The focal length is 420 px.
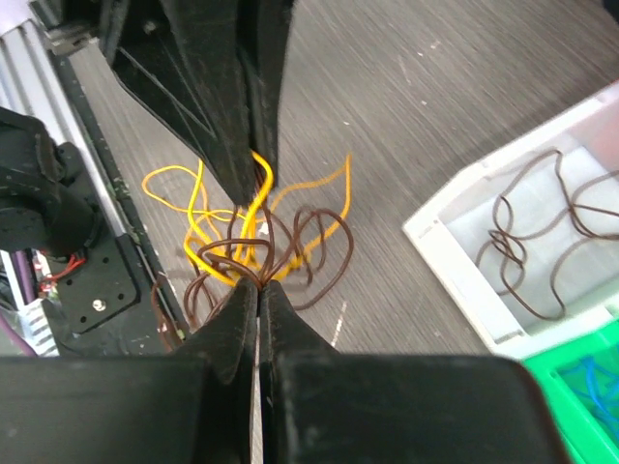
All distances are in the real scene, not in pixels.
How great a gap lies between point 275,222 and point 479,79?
0.230 metres

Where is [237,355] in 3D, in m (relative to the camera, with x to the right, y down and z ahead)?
(-0.014, 0.024, 0.079)

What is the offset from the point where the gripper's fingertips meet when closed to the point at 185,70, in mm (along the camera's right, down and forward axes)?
(-28, -81, 6)

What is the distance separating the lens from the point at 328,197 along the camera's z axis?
14.94 inches

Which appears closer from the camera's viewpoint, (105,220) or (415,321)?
(415,321)

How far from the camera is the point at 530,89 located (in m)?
0.394

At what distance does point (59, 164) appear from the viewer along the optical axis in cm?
40.4

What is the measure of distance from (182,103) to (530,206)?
0.302 meters

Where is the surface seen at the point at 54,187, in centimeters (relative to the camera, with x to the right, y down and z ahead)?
(-19.1, -3.4, 29.5)

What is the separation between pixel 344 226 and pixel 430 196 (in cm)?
7.7

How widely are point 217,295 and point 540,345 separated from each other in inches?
9.50

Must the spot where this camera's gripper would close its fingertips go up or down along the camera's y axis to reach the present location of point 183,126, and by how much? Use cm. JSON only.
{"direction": "up", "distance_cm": 6.4}

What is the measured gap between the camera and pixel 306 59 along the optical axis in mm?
431

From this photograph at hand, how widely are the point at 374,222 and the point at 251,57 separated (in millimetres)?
246

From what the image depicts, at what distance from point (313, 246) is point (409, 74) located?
0.193 metres

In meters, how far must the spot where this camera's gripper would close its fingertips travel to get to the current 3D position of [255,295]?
0.022

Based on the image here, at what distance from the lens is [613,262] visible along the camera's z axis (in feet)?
1.101

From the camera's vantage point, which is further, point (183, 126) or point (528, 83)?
point (528, 83)

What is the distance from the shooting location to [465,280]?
30.6cm

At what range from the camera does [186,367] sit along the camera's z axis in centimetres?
3.5

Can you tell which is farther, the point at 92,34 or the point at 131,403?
the point at 92,34

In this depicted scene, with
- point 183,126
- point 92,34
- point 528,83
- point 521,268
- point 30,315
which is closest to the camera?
point 92,34

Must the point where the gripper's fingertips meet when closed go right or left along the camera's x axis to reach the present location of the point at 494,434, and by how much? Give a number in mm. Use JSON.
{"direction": "right", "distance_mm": 32}

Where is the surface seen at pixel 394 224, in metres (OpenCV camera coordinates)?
(0.071, -0.006, 0.366)

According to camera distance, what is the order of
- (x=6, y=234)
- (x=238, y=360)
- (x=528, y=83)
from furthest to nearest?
(x=528, y=83)
(x=6, y=234)
(x=238, y=360)

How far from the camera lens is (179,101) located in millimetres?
157

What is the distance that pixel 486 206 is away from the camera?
360mm
